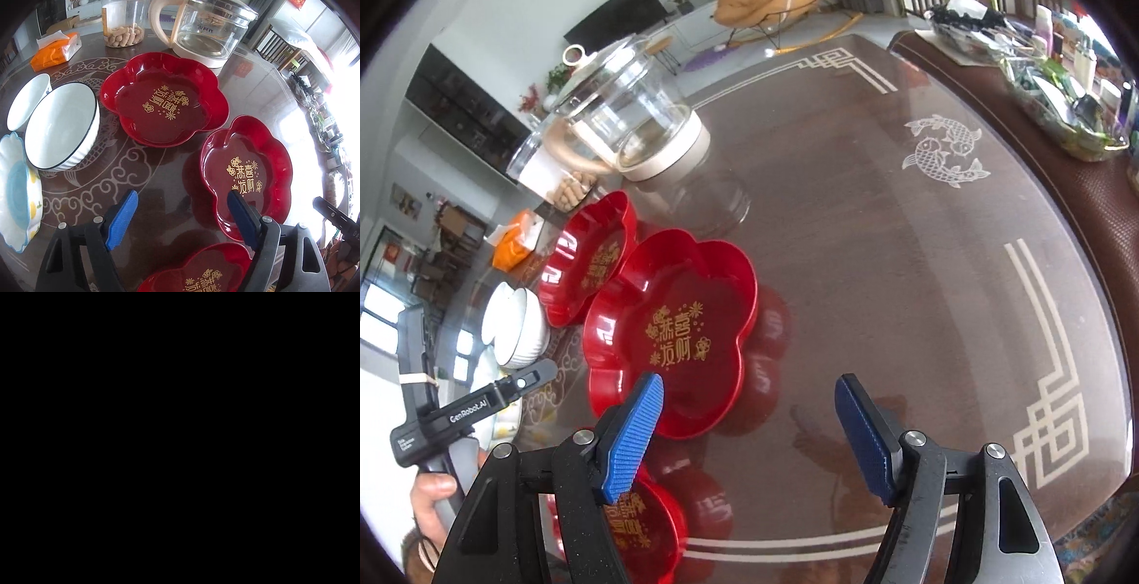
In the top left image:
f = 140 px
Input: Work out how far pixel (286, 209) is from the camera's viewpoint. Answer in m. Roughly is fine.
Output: 0.16 m
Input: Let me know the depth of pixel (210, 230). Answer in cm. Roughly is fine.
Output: 16 cm
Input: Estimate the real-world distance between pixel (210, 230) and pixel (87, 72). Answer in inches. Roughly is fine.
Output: 14 in
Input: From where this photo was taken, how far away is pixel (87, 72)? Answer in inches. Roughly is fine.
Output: 8 in
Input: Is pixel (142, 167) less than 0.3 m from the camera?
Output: yes
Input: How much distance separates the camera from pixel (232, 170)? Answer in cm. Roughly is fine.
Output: 19 cm
